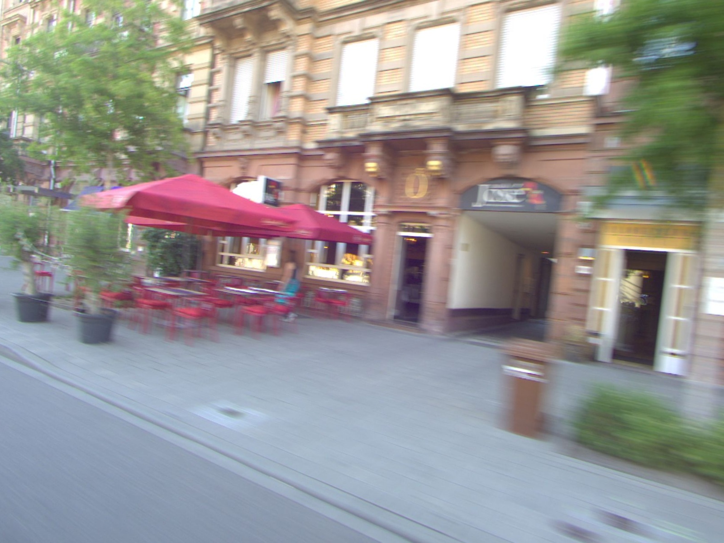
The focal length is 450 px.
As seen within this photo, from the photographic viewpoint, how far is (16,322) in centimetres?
724

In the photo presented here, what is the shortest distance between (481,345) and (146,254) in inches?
450

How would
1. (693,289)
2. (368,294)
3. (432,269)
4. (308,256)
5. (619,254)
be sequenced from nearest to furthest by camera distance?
(693,289)
(619,254)
(432,269)
(368,294)
(308,256)

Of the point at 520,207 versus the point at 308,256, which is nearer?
the point at 520,207

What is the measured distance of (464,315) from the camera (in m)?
12.5

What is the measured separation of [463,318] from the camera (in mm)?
12568

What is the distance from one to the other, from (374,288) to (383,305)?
0.50 meters

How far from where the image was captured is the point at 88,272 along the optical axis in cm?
610

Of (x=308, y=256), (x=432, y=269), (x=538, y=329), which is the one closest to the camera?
(x=432, y=269)

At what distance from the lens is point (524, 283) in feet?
63.5

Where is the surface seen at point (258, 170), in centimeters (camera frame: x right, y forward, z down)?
(-323, 1406, -304)

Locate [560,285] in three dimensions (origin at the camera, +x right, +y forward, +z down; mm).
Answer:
(4288, 9619, 287)

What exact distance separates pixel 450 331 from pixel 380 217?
134 inches

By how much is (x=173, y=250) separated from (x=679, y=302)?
13812mm

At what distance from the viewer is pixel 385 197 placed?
465 inches

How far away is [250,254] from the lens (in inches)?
690

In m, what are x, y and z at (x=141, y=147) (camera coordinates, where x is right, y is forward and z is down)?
(-5.18, 10.59, -2.80)

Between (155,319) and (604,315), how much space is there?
9360 mm

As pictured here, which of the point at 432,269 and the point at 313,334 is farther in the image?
the point at 432,269

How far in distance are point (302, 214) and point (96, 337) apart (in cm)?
523

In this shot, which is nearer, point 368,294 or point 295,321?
point 295,321

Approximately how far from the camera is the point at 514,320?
1849cm

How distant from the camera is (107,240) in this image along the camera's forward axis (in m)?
6.18
